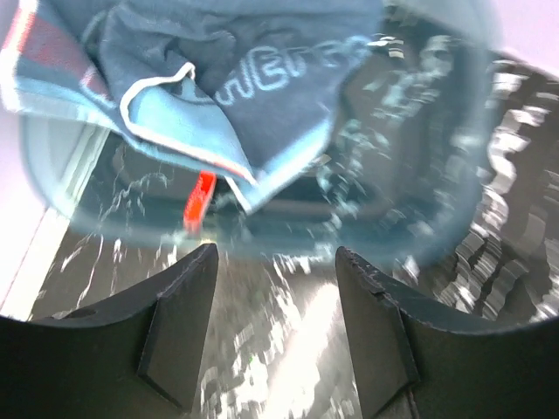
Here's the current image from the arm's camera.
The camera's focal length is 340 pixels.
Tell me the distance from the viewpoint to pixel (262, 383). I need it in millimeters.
345
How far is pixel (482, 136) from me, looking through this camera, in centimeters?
35.3
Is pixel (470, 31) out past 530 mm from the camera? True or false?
False.
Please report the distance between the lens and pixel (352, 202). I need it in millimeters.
348
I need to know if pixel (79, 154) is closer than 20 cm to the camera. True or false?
False.
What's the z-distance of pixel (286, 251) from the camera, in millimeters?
347
